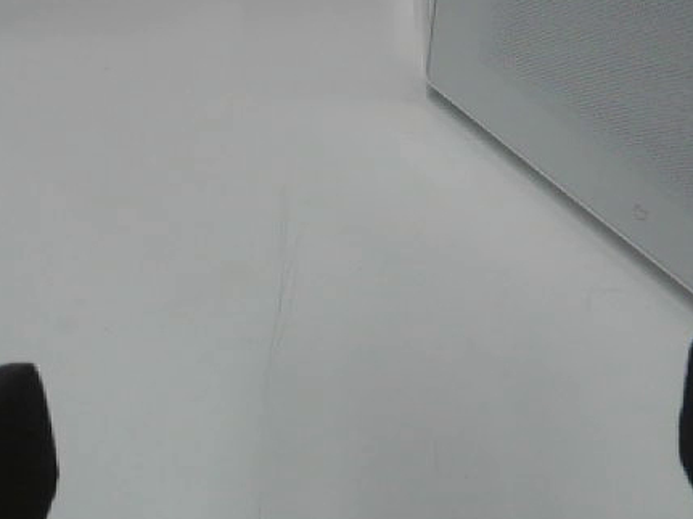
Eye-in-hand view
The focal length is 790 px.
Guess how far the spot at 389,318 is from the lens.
Approx. 43.0 cm.

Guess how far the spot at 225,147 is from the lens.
Approx. 52.0 cm.

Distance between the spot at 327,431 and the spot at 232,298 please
Approx. 9.7 cm.

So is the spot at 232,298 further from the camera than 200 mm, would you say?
Yes.

